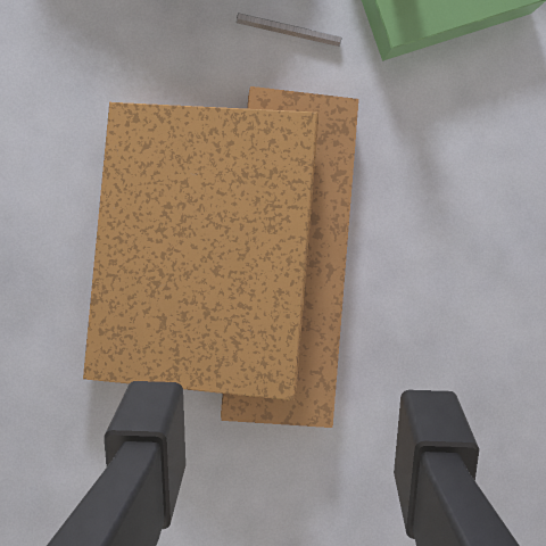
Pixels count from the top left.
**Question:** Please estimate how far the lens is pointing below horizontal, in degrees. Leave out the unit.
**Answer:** 84

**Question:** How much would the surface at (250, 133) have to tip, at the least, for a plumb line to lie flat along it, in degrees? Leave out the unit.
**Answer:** 77

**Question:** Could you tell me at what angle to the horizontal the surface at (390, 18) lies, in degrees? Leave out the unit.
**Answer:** 0

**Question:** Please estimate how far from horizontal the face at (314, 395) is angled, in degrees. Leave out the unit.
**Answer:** 0

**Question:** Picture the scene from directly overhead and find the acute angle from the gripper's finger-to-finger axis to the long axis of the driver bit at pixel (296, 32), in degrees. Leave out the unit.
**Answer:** 9

